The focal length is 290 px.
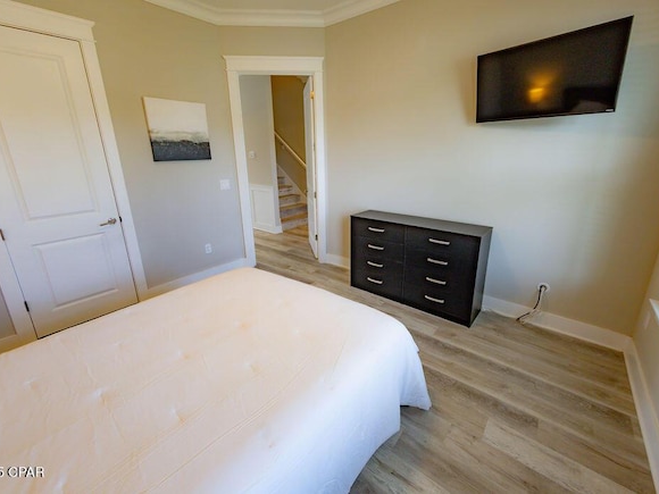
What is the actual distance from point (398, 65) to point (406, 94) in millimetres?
285

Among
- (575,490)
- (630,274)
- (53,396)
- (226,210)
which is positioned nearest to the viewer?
(53,396)

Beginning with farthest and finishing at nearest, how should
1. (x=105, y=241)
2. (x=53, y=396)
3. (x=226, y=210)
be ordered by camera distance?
(x=226, y=210) > (x=105, y=241) > (x=53, y=396)

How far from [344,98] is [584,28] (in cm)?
201

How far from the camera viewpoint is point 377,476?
1.34 metres

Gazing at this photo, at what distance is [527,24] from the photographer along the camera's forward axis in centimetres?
209

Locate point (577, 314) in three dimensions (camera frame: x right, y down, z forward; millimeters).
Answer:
(1878, 508, 2275)

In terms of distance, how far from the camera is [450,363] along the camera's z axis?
204 cm

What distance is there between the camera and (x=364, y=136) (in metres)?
3.15

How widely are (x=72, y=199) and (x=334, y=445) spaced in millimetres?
2680

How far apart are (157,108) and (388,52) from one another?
2208mm

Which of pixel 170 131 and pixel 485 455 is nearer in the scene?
pixel 485 455

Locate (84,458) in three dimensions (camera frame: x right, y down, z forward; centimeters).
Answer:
(-68, 58, 80)

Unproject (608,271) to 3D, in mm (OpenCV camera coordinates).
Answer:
(1963, 176, 2120)

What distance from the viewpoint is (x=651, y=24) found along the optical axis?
68.5 inches

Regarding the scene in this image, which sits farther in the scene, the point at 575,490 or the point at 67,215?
the point at 67,215

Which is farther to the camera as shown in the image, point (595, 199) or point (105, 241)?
point (105, 241)

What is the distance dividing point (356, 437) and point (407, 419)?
0.63m

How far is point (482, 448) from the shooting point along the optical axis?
1.46 m

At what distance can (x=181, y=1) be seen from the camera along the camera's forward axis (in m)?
2.68

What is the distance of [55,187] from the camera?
7.31 feet

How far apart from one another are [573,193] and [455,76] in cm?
129

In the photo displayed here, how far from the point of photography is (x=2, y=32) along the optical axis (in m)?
1.90
